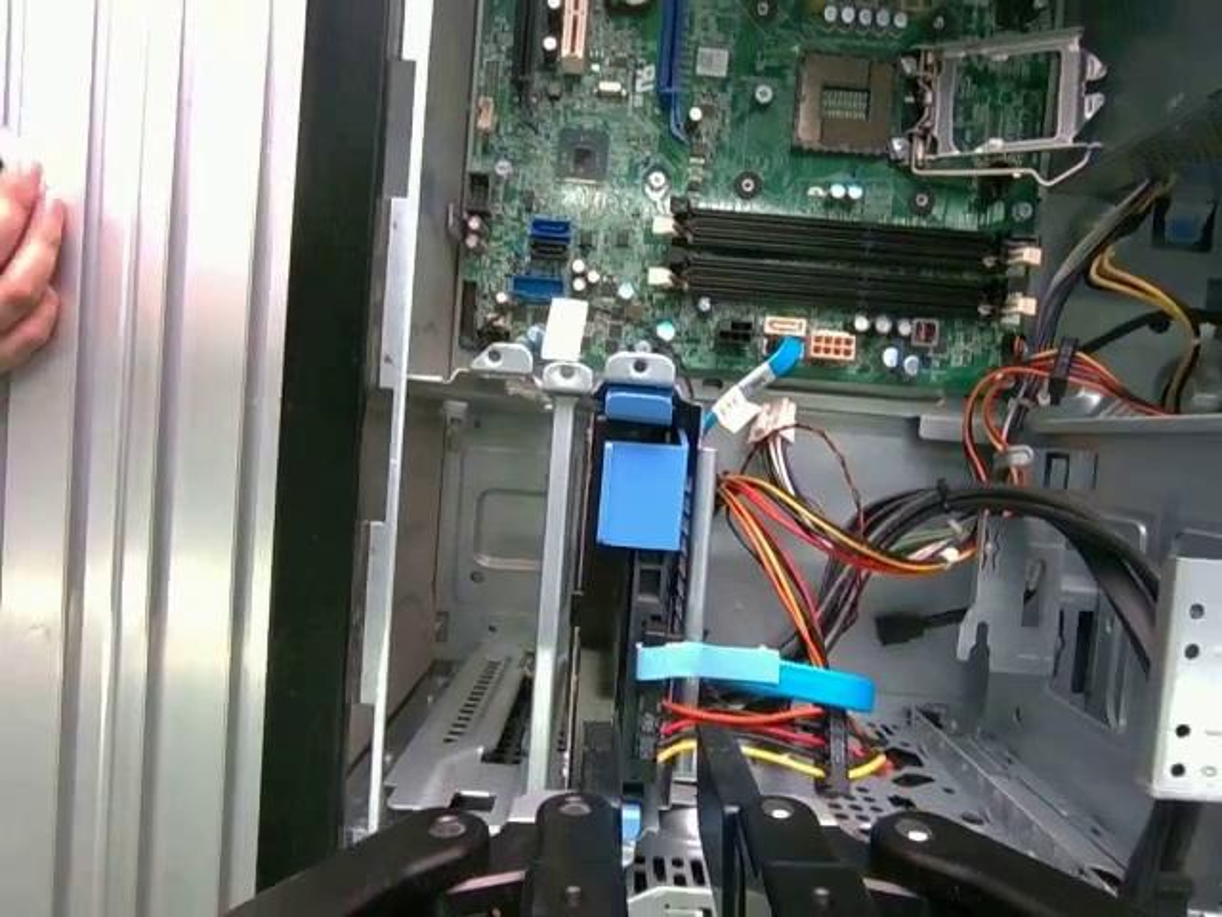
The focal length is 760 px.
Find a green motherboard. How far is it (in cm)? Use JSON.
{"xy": [753, 115], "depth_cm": 32.2}
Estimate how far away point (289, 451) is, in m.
0.173
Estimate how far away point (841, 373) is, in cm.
32.7
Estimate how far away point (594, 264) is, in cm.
32.4
